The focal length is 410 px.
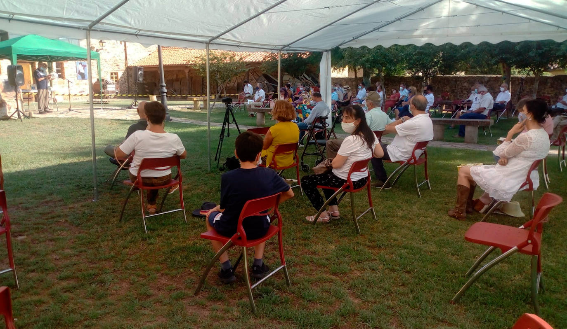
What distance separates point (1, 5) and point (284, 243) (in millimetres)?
3527

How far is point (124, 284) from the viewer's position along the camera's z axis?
3.08m

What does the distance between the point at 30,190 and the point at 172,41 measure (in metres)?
2.79

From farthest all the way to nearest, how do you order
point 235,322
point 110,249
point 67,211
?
point 67,211, point 110,249, point 235,322

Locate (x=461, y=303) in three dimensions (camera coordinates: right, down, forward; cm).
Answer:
(122, 95, 281)

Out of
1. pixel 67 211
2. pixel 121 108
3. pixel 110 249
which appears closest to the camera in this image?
pixel 110 249

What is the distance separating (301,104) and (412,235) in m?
9.02

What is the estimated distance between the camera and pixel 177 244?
380 centimetres

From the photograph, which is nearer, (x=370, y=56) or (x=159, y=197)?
(x=159, y=197)

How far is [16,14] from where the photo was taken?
413cm

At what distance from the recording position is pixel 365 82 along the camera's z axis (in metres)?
20.8

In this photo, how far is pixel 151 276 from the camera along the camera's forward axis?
10.5 ft

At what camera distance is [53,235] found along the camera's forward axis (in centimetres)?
400

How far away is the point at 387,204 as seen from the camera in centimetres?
509

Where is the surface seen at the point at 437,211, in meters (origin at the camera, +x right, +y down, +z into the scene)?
(1.82, 0.56, 4.84)

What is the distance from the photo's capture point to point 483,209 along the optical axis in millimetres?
4668

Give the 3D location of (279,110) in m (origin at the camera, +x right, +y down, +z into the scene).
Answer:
(-0.05, -0.65, 4.99)

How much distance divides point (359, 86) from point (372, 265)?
13955 millimetres

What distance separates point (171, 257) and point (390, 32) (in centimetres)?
649

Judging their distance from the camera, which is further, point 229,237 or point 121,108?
point 121,108

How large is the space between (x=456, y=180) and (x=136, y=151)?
15.1 feet

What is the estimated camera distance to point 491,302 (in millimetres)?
2816
